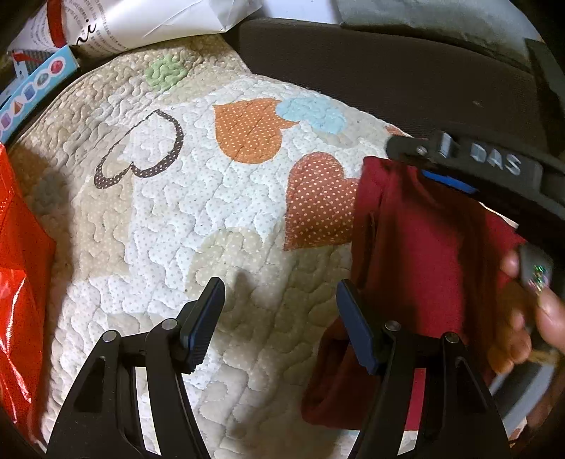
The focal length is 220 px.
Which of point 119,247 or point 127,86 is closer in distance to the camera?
point 119,247

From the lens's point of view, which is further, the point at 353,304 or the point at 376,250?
the point at 376,250

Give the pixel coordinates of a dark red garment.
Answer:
[417,247]

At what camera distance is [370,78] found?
0.781 feet

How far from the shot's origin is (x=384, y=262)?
0.139m

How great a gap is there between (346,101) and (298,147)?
0.162 m

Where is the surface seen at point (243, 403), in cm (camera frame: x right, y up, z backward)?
(-2.4, -11.8, -11.2)

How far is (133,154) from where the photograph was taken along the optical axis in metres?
0.184

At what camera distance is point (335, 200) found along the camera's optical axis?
183 mm

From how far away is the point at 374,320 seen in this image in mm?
77

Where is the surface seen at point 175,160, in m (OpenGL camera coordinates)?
(-0.100, 0.068, -0.185)

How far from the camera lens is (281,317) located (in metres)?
0.143

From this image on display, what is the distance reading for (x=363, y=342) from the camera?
7.3cm

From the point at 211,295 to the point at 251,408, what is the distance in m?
0.094

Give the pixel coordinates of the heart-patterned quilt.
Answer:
(184, 212)

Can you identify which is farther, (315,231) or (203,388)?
(315,231)

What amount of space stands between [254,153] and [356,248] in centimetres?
12.5

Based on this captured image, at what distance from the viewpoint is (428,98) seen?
0.701 ft

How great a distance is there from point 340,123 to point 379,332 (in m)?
0.237
